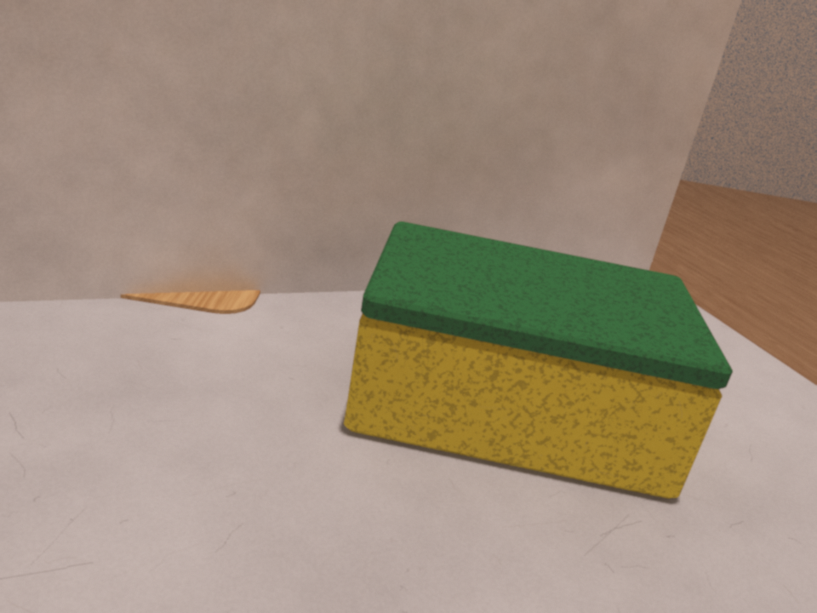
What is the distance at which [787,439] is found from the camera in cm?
21.9

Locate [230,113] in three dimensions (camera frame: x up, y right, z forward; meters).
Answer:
(0.059, -0.054, 0.216)

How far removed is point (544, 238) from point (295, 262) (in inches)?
4.01

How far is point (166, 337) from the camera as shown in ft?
0.701

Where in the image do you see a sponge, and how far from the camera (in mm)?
(534, 360), 170 mm

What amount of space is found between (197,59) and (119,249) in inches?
2.51

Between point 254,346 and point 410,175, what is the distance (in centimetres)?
8.2

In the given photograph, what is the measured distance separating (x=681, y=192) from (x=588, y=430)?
3.844 m

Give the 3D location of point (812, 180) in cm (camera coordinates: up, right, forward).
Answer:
(70.0, 225.1, 396.4)

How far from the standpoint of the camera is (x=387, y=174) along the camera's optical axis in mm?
246

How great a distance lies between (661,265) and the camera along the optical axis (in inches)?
104.60

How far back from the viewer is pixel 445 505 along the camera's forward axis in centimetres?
16.8

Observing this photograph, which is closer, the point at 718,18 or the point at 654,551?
the point at 654,551

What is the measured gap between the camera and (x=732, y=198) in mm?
3776

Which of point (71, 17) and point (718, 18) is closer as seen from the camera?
point (71, 17)

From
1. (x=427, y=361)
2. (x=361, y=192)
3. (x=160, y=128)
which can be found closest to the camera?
(x=427, y=361)

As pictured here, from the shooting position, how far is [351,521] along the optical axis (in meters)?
0.158

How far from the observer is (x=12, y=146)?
0.198m
